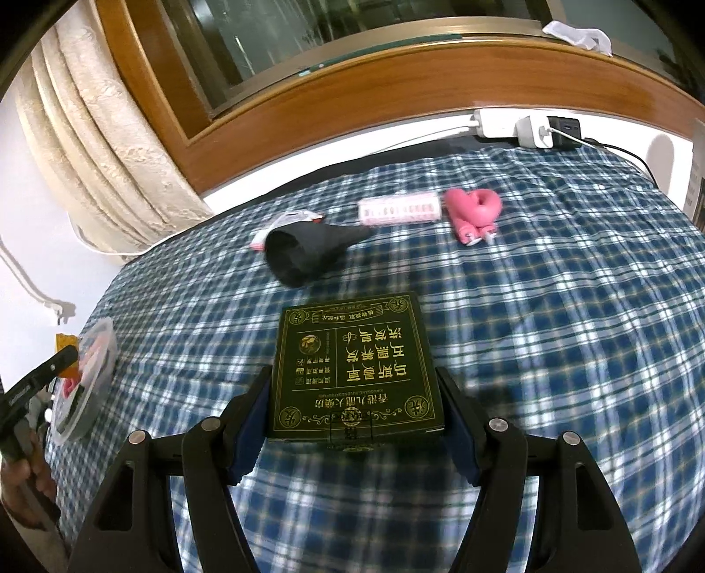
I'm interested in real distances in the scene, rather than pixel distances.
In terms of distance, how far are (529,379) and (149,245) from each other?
77.0cm

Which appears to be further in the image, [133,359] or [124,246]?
[124,246]

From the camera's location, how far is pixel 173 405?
0.576 feet

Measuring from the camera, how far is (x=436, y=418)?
84 mm

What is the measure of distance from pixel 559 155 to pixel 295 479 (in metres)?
0.423

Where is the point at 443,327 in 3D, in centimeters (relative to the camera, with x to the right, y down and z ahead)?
(5.2, 1.7, 15.0)

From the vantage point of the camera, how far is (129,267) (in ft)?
1.792

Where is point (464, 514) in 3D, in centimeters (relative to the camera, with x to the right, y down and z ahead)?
(4.7, 9.1, 8.0)

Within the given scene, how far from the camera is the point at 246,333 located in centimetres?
20.5

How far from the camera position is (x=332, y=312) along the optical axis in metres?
0.121

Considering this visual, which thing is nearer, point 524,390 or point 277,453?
point 524,390

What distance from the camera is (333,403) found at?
0.093 meters

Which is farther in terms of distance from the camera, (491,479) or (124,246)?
(124,246)

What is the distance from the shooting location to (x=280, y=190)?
0.417m

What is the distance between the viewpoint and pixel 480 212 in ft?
0.557

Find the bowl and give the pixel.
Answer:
[90,383]

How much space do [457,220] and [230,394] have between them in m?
0.208

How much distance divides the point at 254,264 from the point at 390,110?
0.935ft
